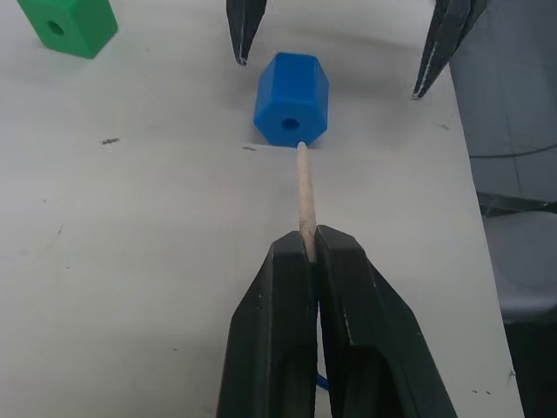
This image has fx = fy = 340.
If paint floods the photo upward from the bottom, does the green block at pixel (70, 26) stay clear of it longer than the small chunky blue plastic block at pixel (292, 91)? yes
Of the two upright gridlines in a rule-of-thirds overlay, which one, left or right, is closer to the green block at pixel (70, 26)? left
